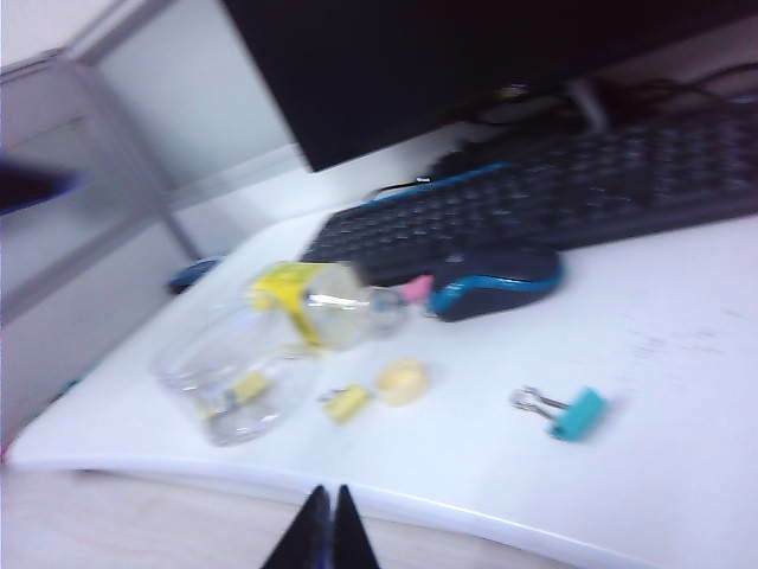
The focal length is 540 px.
If the items were listed from top to bottom as they appear in the image, would the teal-blue clip come after the blue mouse?
Answer:
Yes.
In a vertically flipped version of this photo, is the teal-blue clip on the right or left?
Answer:
Right.
